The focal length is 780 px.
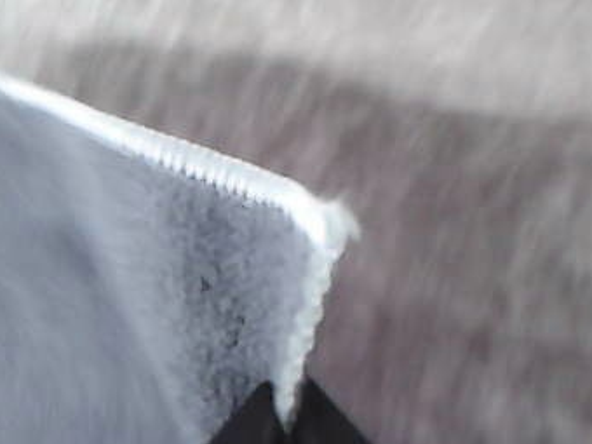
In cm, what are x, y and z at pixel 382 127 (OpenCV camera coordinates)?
(2.1, -2.3, 19.1)

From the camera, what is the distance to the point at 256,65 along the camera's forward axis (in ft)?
0.745

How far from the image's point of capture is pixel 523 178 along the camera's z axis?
0.163 m

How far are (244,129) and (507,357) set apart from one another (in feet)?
0.338

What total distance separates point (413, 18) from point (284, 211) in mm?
71

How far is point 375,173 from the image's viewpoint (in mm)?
189

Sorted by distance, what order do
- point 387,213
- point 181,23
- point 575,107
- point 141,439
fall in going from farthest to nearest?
point 181,23 → point 141,439 → point 387,213 → point 575,107

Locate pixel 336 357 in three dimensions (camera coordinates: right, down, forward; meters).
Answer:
(0.010, 0.032, 0.185)

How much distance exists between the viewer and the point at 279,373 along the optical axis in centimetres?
12.8

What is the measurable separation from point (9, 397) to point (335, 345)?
0.147 metres

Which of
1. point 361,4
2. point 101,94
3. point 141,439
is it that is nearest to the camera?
point 361,4

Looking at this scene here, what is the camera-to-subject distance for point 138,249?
0.204m

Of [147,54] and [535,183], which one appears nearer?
[535,183]

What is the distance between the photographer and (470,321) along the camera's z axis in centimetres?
16.4

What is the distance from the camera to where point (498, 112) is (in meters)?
0.170

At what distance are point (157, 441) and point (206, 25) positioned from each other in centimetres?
12.7

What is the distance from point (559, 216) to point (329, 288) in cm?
5.8

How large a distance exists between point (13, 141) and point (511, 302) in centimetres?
16.6

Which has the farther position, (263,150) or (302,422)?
(263,150)

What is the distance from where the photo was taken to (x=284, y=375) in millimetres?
126

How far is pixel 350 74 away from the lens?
202 millimetres

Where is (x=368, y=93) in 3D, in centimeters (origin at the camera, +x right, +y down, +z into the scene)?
(1.8, -3.2, 19.7)

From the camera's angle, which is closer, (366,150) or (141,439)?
(366,150)
